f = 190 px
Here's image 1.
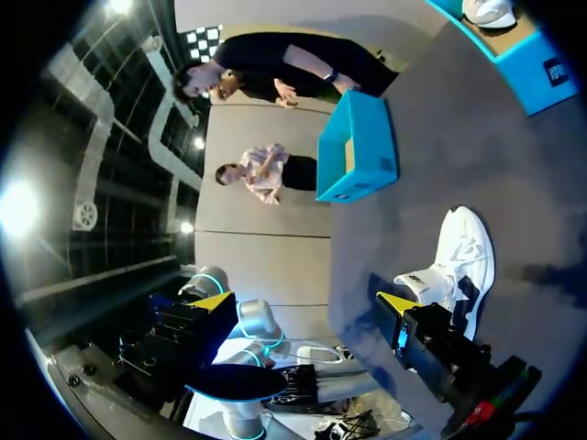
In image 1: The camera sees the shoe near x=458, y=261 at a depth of 0.21 metres.
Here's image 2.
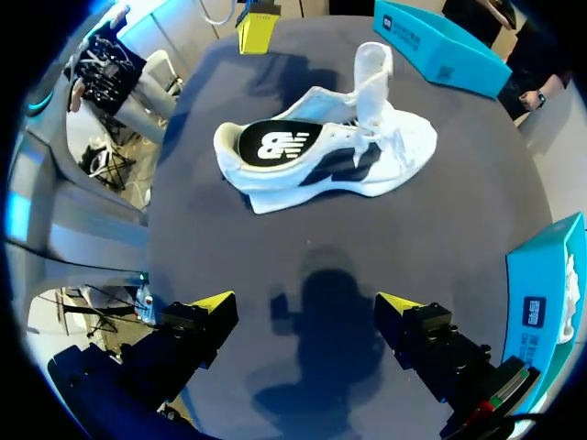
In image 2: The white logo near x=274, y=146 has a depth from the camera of 0.20 metres.
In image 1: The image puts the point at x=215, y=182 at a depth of 1.85 metres.
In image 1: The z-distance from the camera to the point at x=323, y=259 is 2.05 metres.
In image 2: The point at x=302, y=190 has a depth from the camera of 0.23 metres.
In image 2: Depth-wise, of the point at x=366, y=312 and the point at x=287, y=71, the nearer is the point at x=366, y=312.
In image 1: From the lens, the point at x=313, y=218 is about 2.05 metres away.
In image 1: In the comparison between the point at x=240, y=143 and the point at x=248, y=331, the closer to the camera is the point at x=248, y=331.
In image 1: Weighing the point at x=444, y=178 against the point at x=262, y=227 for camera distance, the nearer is the point at x=444, y=178.
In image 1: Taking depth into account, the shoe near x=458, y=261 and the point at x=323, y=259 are 1.87 metres apart.
